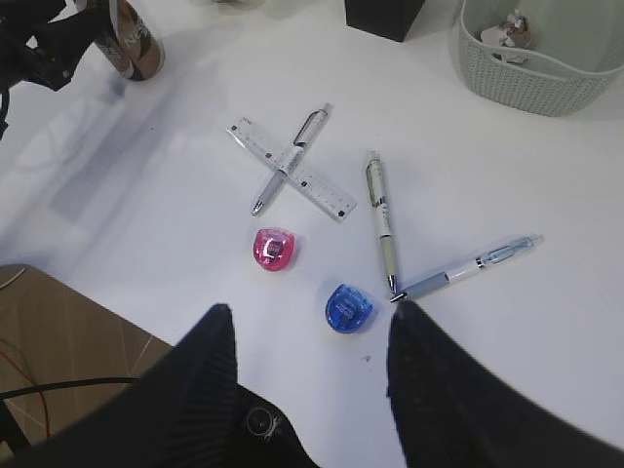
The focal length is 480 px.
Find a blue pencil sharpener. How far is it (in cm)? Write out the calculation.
Position in the image: (347, 311)
Edge pixels: (333, 328), (360, 292)
Size in pixels = sqrt((360 - 333)**2 + (328 - 292)**2) = 45 px
Real size ~ 4.0 cm
Depth = focal length * real size / size in pixels = 480 * 4.0 / 45 = 42.7 cm
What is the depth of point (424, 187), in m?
0.480
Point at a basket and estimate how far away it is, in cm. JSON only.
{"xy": [575, 58], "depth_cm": 50.2}
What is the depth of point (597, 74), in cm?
39.2
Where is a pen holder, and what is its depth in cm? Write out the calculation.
Position in the image: (386, 19)
Edge pixels: (347, 20), (412, 20)
Size in pixels = 412 - 347 = 65 px
Real size ~ 7.5 cm
Depth = focal length * real size / size in pixels = 480 * 7.5 / 65 = 55.4 cm
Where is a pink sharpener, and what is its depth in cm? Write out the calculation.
Position in the image: (274, 246)
Edge pixels: (273, 228), (273, 270)
Size in pixels = 270 - 228 = 42 px
Real size ~ 4.2 cm
Depth = focal length * real size / size in pixels = 480 * 4.2 / 42 = 48.0 cm
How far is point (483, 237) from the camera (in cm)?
45.4
